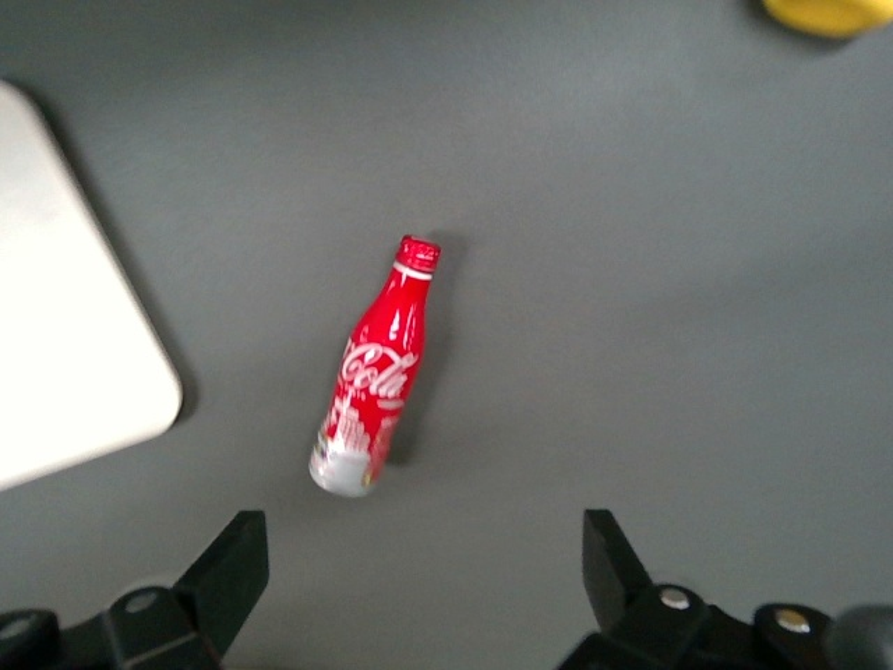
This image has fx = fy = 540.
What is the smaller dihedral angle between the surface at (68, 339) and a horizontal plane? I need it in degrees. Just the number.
1
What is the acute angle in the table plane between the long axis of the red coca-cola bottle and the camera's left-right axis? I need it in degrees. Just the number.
70
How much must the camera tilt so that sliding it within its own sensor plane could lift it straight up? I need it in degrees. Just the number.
74
